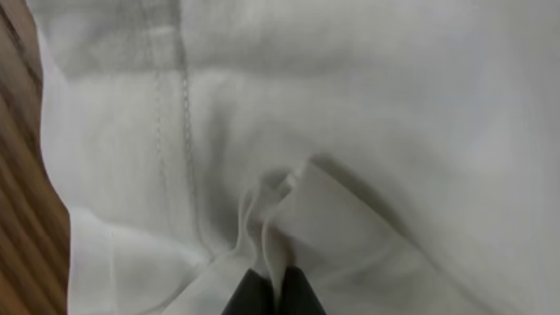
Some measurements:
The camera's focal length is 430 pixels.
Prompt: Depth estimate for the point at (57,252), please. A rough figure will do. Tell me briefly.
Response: The point at (57,252) has a depth from the camera of 0.11 metres.

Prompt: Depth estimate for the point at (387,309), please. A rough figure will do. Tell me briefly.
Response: The point at (387,309) has a depth from the camera of 0.11 metres.

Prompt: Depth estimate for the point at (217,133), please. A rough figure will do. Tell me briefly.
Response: The point at (217,133) has a depth from the camera of 0.09 metres.

